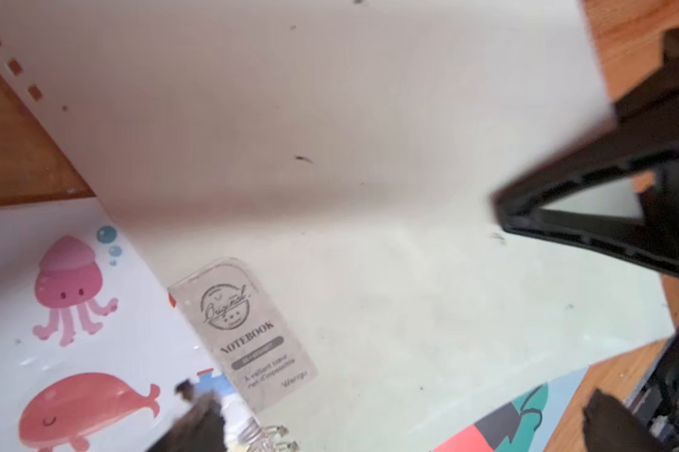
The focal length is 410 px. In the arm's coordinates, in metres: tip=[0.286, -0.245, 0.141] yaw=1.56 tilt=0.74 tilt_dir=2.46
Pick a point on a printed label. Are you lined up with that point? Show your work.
Printed label: at (247, 332)
Where the gripper would land, going straight down: (289, 336)
Offset right in the image ≈ -0.015 m
Offset up in the image ≈ 0.002 m
Image right, in the arm's axes = (cos(yaw), sin(yaw)) = (cos(1.56), sin(1.56)) = (0.011, 1.000)
Image up, in the arm's axes = (-sin(yaw), cos(yaw)) = (-1.000, 0.011)
Move = offset right · image right + offset up · image up = -0.015 · (0.011, 1.000) + 0.002 · (-1.000, 0.011) = (-0.002, -0.015) m
New position = tip + move = (0.286, -0.245) + (-0.002, -0.015) = (0.284, -0.260) m
Length of the move = √((-0.002)² + (-0.015)²) = 0.015 m
Lined up (within 0.02 m)? 0.015 < 0.02, so yes
